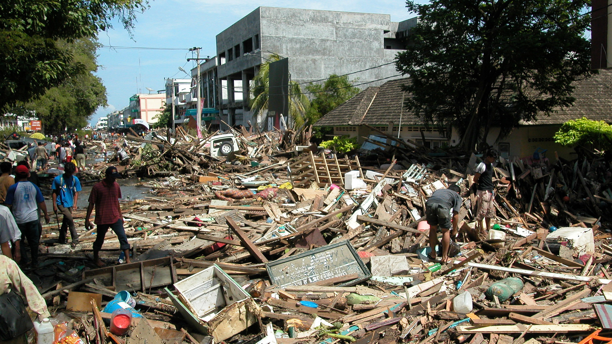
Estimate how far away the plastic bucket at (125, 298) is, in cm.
575.0
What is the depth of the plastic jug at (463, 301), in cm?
557.8
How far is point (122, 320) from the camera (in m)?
4.96
